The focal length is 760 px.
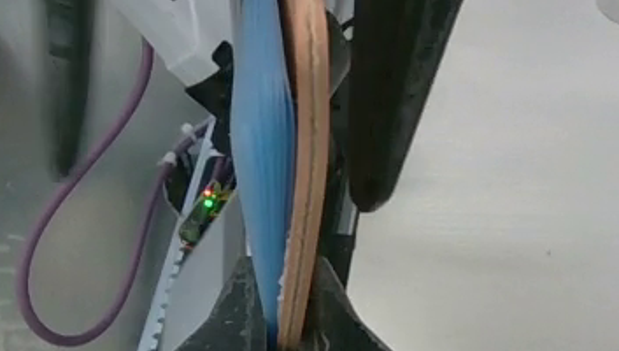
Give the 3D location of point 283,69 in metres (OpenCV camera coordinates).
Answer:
(-0.004, -0.014, 0.103)

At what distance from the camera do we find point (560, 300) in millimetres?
445

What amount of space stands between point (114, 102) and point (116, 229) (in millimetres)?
123

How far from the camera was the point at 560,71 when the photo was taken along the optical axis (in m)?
0.534

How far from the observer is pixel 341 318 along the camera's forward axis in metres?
0.107

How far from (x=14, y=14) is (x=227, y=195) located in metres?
0.336

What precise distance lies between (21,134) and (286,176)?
579 mm

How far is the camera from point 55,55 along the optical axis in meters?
0.117

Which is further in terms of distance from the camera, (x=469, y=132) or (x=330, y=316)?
(x=469, y=132)

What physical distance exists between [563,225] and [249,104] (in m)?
0.402

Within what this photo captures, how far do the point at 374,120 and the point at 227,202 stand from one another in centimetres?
40.1

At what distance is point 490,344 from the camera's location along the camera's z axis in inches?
17.40

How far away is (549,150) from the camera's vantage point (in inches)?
19.78

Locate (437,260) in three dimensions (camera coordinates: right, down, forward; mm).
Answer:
(80, 54, 479)

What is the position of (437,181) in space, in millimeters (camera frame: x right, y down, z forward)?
(85, 4, 511)

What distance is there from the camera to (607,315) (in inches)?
17.10

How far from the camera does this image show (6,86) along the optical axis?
66.8 cm

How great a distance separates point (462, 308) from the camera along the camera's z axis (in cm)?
45.8

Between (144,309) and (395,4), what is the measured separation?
42.1 centimetres
